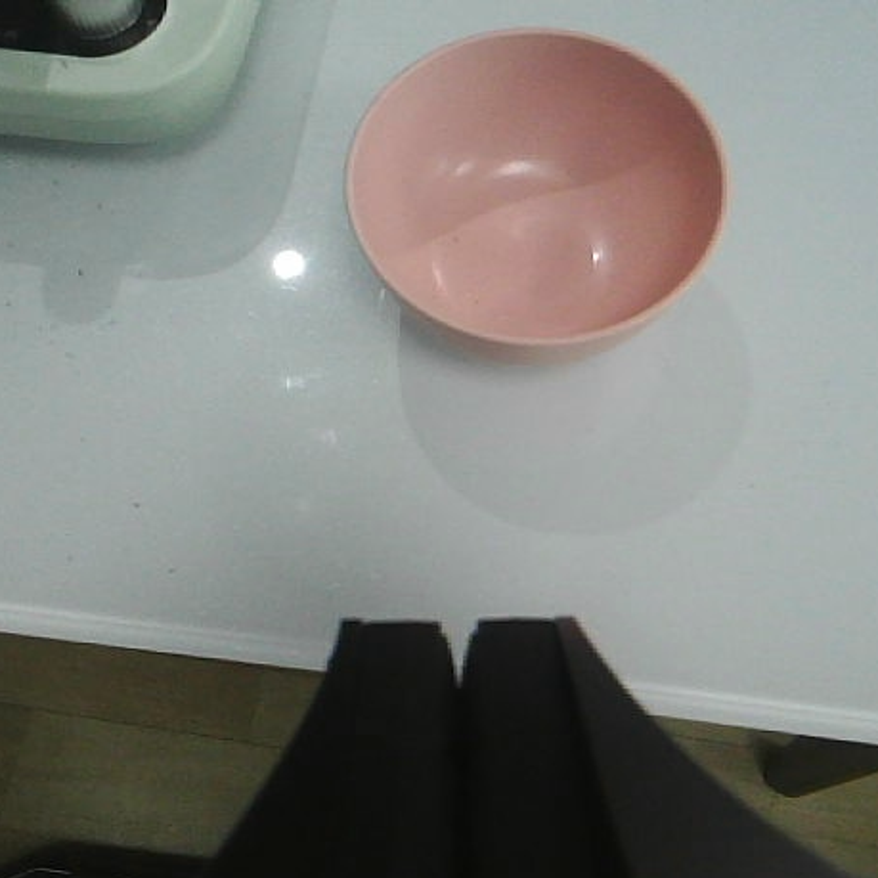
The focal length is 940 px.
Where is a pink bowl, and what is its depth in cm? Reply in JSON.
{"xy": [534, 176], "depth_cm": 39.0}
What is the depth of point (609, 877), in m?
0.071
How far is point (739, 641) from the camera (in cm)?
32.9
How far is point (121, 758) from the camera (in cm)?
106.0
